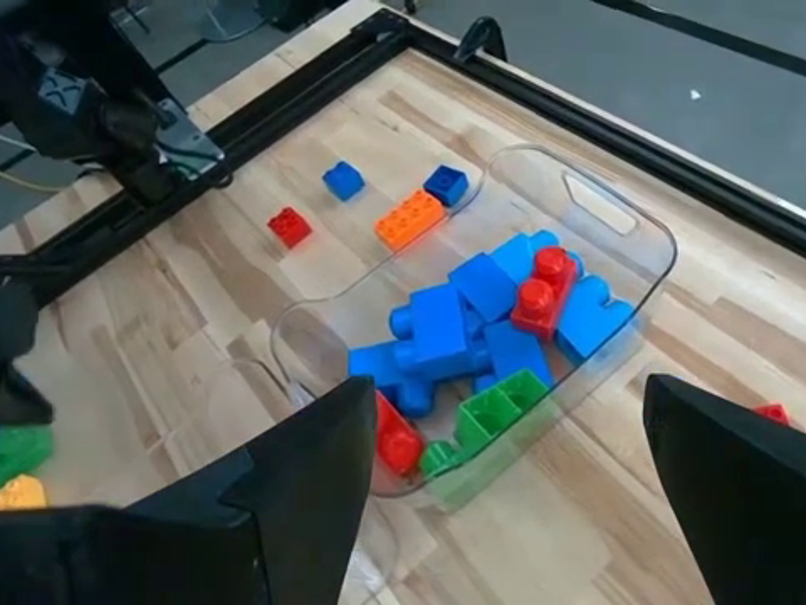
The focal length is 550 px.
Which would be the incorrect pick if the instruction was 'take the one on the left in this view', the orange block seen at column 415, row 215 or the red block seen at column 546, row 288?
Answer:
the red block
Which side of the photo is the red block seen at column 546, row 288 on, left or right?
Answer:
right
